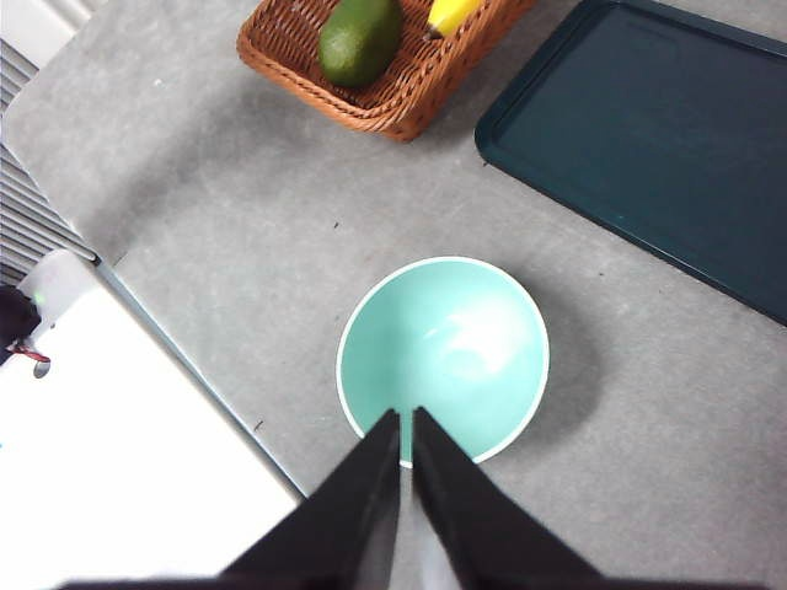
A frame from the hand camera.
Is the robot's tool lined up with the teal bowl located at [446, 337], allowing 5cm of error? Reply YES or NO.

NO

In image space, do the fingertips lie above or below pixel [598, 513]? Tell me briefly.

In the image, the fingertips are above pixel [598, 513].

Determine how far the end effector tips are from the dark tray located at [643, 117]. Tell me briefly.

Distance is 32.9cm.

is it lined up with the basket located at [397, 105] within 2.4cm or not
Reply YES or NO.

NO

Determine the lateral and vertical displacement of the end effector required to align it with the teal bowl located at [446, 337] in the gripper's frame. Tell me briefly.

You'd move 2.8cm right and 8.4cm down.

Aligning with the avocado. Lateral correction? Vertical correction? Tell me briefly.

About 3.2cm left and 10.5cm up.

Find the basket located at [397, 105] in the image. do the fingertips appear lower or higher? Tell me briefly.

In the image, the fingertips appear lower than the basket located at [397, 105].

